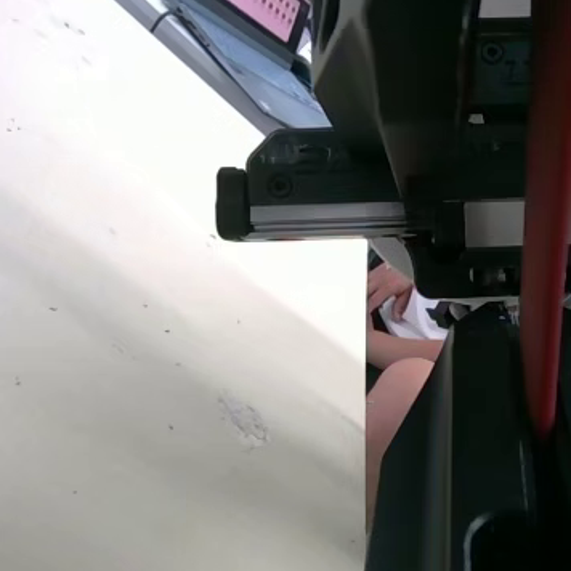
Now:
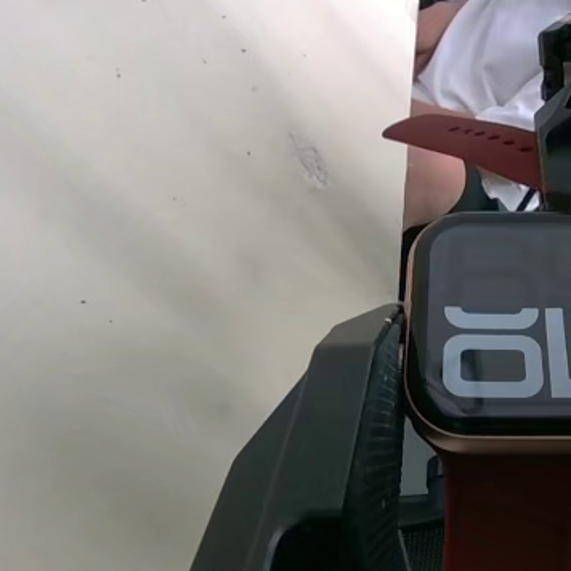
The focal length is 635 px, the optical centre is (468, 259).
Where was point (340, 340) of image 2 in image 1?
on the gripper
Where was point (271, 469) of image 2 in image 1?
on the gripper
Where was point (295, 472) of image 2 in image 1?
on the gripper
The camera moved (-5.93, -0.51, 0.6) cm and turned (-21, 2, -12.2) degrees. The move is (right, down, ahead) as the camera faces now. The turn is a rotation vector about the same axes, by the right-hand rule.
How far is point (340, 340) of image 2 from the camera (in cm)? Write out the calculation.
In image 1: it moves with the camera, so can't triangulate
Depth ≈ 8.3 cm
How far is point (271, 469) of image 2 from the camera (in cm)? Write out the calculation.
In image 1: it moves with the camera, so can't triangulate
Depth ≈ 6.3 cm
